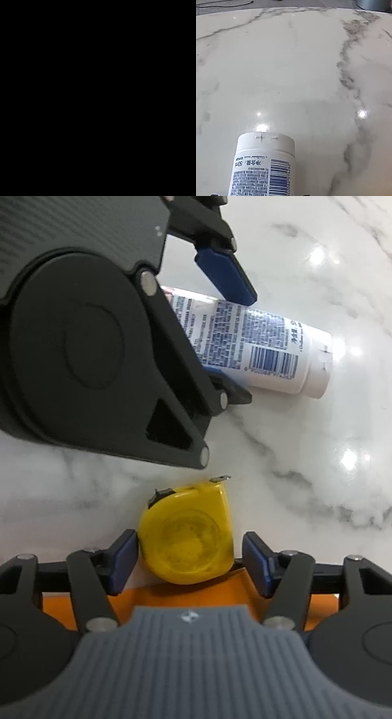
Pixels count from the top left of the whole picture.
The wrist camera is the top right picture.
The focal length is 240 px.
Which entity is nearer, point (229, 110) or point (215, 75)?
point (229, 110)

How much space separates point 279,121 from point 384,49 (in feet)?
0.721

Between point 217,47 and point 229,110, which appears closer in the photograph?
point 229,110

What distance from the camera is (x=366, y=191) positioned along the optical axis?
172 mm

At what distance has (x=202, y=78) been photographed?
9.67 inches

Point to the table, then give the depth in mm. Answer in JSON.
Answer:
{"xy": [228, 76], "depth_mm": 250}

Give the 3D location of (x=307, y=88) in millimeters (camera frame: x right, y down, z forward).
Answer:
(14, -10, 249)

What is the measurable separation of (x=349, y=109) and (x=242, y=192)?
0.460 feet

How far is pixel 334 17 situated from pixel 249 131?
0.913 feet

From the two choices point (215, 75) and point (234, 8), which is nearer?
point (215, 75)

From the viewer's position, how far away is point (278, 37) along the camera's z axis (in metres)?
0.320

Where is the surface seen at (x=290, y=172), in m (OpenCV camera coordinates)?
(-0.001, 0.049, 0.150)

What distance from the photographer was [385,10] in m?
1.543

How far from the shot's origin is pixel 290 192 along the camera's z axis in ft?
0.463

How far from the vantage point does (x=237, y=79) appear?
0.248 metres

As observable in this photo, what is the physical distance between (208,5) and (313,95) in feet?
4.574

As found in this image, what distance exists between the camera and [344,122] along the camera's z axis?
0.724 ft

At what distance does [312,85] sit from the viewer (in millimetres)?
254
